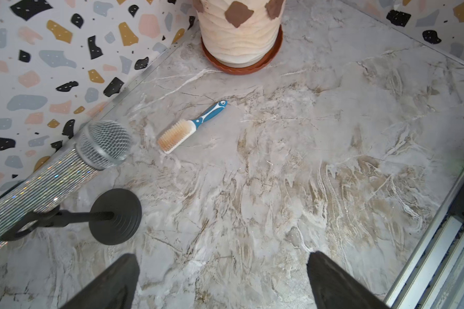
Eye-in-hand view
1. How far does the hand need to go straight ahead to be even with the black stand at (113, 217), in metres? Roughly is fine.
0.22
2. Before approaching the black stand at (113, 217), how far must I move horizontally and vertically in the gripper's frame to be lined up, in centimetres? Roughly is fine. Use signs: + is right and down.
(-23, 18)
